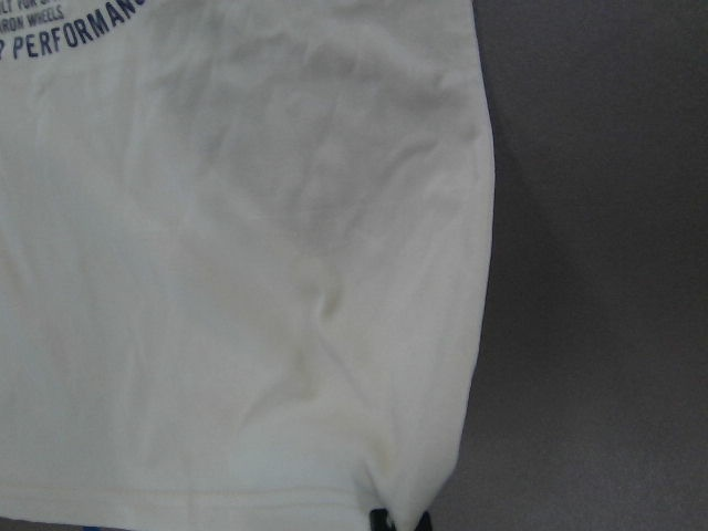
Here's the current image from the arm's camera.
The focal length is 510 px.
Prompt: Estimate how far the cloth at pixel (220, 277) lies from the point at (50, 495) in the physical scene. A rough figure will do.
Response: About 150mm

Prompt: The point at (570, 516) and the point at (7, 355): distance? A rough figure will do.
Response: About 275mm

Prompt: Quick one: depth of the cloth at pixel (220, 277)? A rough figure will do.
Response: About 229mm

